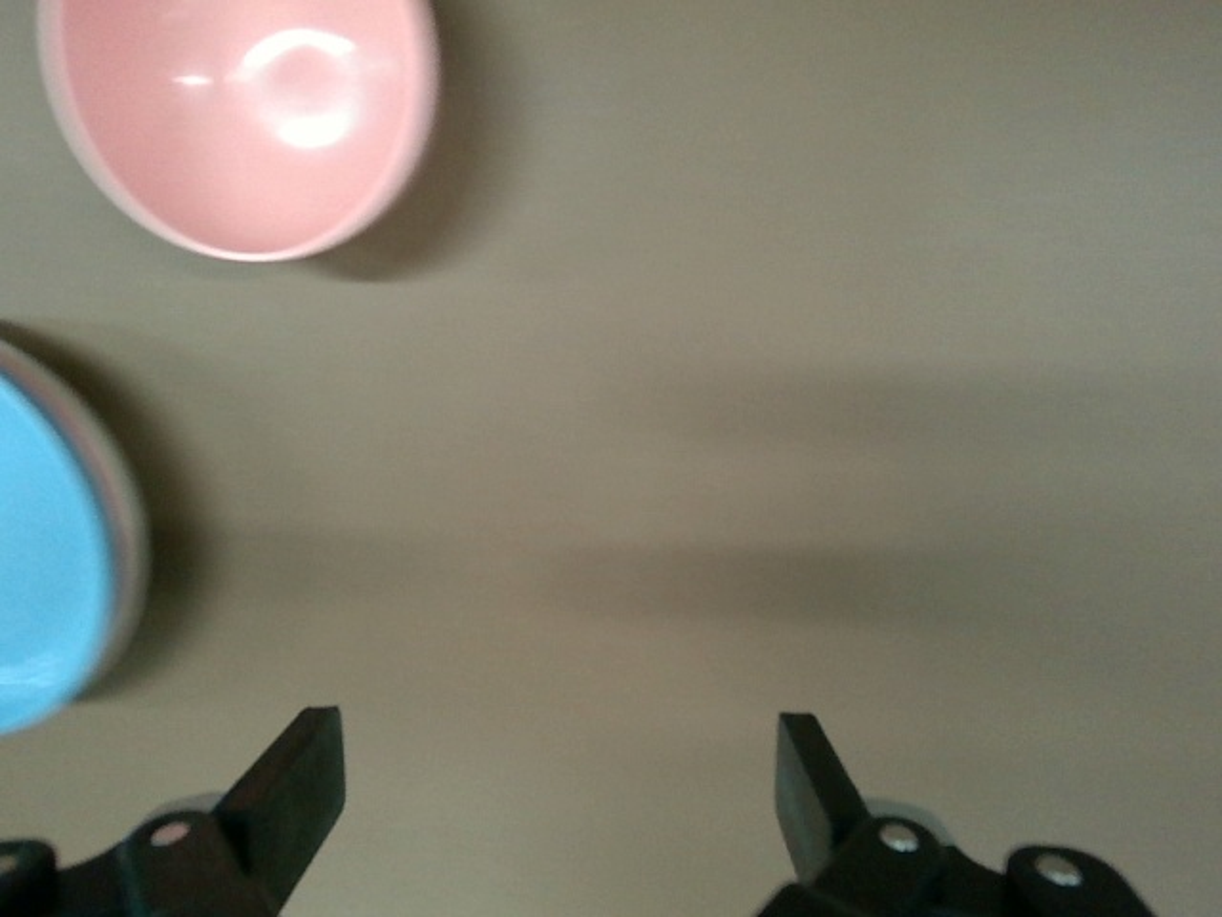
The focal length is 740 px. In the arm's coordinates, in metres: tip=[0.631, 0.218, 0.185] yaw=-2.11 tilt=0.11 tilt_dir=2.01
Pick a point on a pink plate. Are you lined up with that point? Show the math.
Pink plate: pixel (252, 128)
Going straight down, the gripper lands at: (613, 505)
Offset right in the picture: about -0.150 m
Offset up in the picture: about 0.168 m
Picture right, in the arm's axes = (cos(yaw), sin(yaw)) = (cos(-2.11), sin(-2.11)) = (-0.513, -0.858)
Picture up, in the arm's axes = (-sin(yaw), cos(yaw)) = (0.858, -0.513)
Move = offset right * picture right + offset up * picture up = -0.150 * (-0.513, -0.858) + 0.168 * (0.858, -0.513) = (0.221, 0.043) m
Target = tip + move = (0.631, 0.218) + (0.221, 0.043) = (0.852, 0.261) m
Distance to move = sqrt(0.221^2 + 0.043^2) = 0.225 m
Lined up (within 0.02 m)? 0.225 >= 0.02, so no
